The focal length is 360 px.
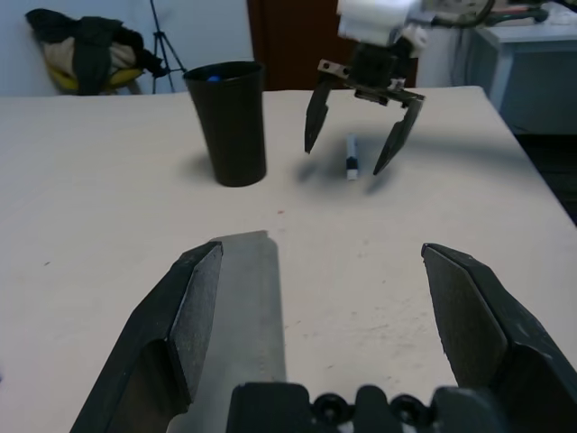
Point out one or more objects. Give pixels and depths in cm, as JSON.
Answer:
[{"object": "pen", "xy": [350, 158], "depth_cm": 39.8}]

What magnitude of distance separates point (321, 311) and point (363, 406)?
17.9 cm

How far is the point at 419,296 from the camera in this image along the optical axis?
23.9 centimetres

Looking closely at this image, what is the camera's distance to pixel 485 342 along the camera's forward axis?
79 millimetres

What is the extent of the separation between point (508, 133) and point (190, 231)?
0.396 metres

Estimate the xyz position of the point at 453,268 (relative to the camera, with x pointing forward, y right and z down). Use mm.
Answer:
(98, 46, 14)

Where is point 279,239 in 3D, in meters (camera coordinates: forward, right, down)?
(0.305, -0.008, 0.017)

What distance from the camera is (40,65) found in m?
1.468

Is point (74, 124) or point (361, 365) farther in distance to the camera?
point (74, 124)

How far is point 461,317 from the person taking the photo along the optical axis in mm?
92

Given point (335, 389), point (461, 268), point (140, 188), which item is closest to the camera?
point (461, 268)

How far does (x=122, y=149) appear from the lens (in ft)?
1.676

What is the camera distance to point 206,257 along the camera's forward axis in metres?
0.105

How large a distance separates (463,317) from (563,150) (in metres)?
2.155

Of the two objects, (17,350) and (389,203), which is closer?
(17,350)

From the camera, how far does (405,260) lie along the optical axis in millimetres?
269

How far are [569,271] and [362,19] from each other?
0.799 ft

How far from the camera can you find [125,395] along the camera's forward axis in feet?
0.209
